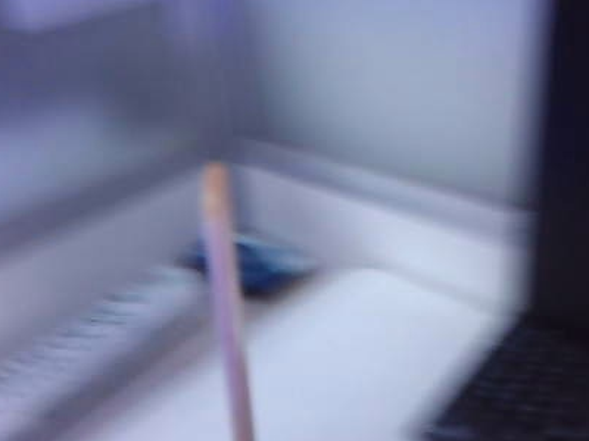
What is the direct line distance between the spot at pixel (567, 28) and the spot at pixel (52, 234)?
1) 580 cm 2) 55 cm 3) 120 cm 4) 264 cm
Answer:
2) 55 cm
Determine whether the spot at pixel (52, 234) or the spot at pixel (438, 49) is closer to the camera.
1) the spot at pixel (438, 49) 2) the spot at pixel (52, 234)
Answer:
1) the spot at pixel (438, 49)
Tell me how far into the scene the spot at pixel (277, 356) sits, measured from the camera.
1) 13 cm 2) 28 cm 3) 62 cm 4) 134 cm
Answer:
3) 62 cm
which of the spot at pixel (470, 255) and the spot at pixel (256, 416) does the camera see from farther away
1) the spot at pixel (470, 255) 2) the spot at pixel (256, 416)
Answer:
1) the spot at pixel (470, 255)
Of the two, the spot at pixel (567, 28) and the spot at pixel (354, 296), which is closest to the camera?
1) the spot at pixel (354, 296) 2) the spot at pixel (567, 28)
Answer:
2) the spot at pixel (567, 28)
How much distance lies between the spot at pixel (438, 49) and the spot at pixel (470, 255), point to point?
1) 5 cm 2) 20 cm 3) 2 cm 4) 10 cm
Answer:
2) 20 cm
